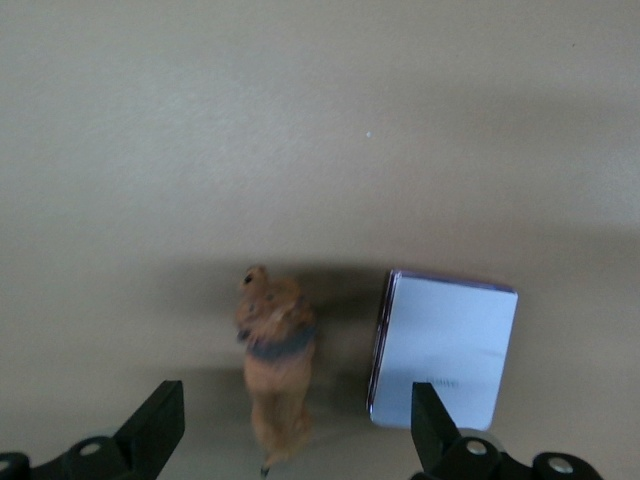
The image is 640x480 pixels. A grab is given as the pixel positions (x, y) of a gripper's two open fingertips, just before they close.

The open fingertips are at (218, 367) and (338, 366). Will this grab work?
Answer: Yes

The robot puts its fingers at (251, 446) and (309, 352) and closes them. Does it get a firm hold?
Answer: No

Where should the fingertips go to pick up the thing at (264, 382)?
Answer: [[226, 372], [335, 361]]

